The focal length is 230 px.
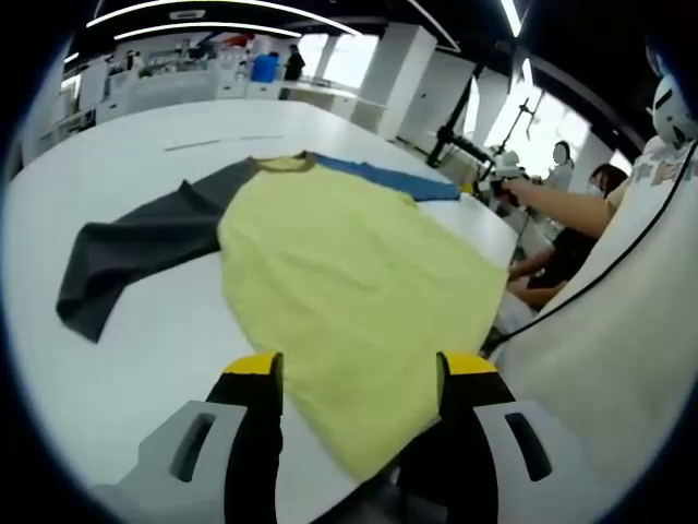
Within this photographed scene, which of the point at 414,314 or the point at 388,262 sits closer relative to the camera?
the point at 414,314

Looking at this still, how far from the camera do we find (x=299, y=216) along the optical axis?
0.279 meters

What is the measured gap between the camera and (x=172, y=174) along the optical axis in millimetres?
262

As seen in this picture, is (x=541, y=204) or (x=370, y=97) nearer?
(x=541, y=204)

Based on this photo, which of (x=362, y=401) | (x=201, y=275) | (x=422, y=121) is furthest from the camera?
(x=422, y=121)

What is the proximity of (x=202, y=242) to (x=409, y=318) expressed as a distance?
0.221 metres

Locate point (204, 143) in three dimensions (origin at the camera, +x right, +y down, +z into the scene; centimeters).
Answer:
(-32.2, -23.8, 36.5)

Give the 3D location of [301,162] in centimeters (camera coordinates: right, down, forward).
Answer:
(-10.4, -17.6, 39.6)

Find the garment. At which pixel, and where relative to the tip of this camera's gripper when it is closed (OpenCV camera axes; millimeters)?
[349,273], offset (-6, -34, 114)

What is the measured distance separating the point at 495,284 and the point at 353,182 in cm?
29.6

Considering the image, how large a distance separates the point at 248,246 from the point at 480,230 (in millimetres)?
458

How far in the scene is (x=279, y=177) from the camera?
0.334m

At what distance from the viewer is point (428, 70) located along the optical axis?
11.538ft

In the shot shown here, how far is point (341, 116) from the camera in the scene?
2760 mm

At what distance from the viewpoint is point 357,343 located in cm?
18.3

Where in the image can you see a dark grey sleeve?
[131,246]

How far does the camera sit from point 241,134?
0.445 metres

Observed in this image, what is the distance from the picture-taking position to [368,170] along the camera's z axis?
464 millimetres

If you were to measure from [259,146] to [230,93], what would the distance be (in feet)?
6.687
